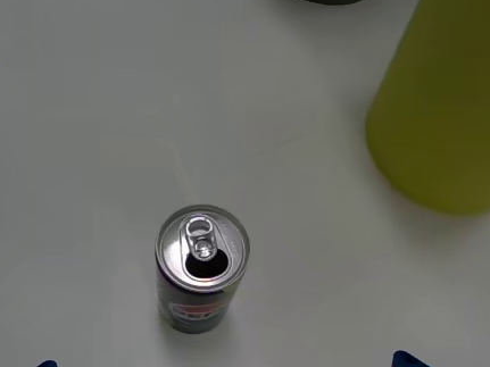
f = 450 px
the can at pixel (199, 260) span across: 1.8 in.
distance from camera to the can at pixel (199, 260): 9.3 in.
